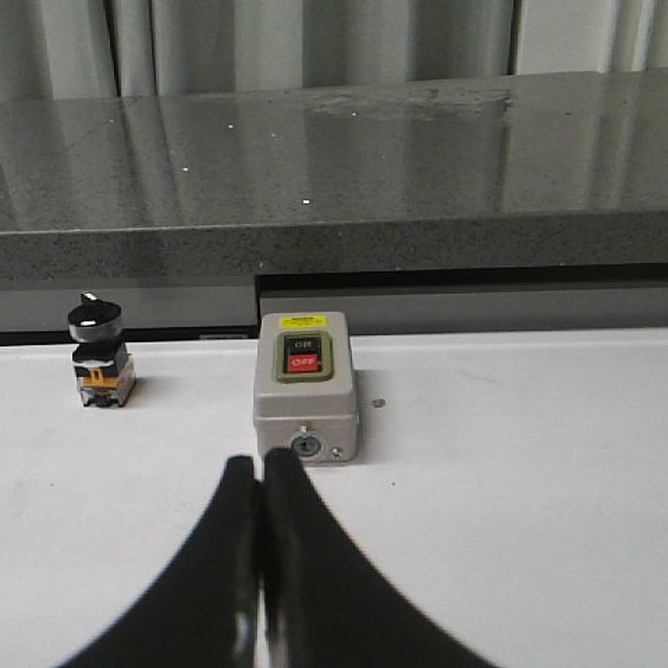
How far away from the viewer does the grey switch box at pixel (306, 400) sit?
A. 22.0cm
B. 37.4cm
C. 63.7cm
B
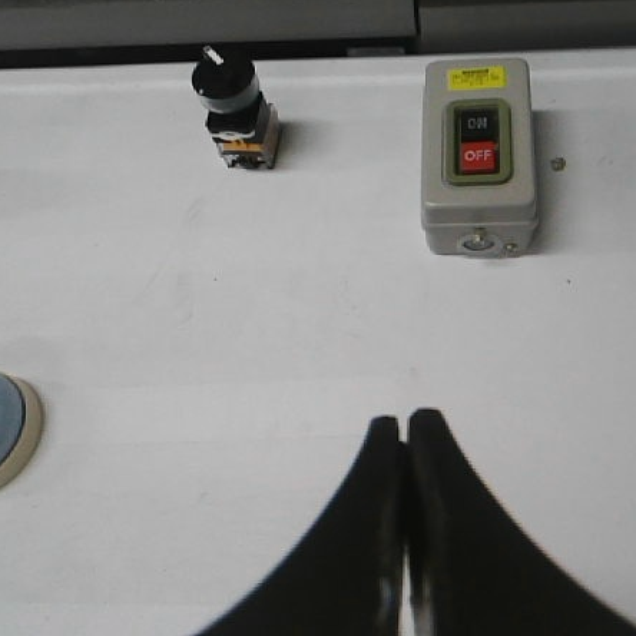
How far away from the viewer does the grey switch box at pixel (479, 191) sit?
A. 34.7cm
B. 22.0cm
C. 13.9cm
A
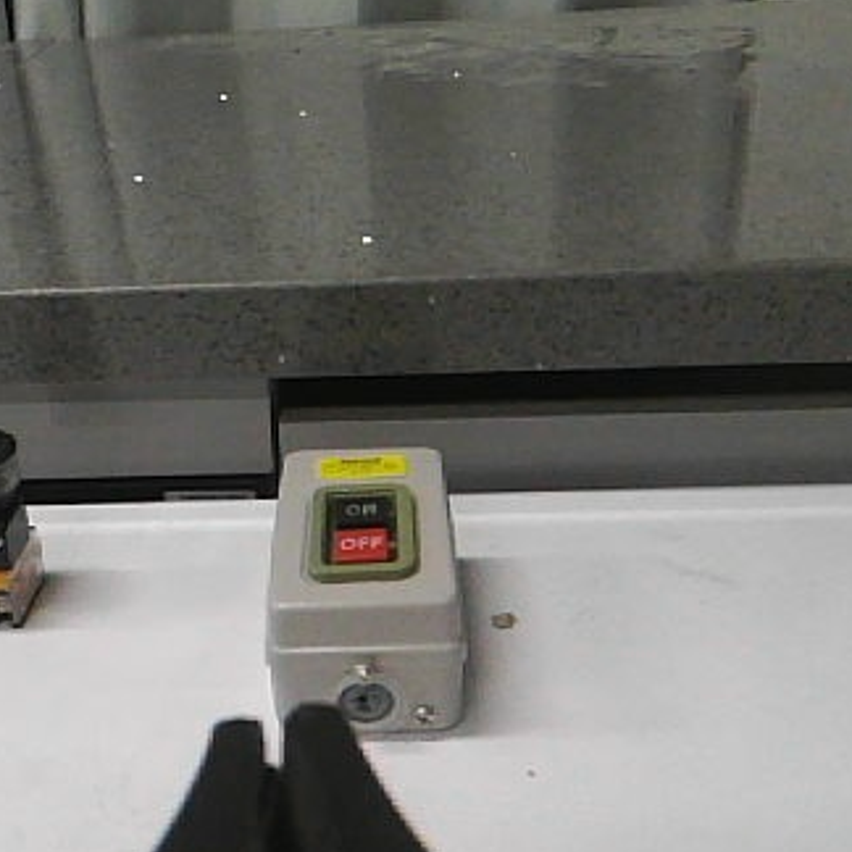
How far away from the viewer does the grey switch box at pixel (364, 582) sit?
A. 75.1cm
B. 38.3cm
B
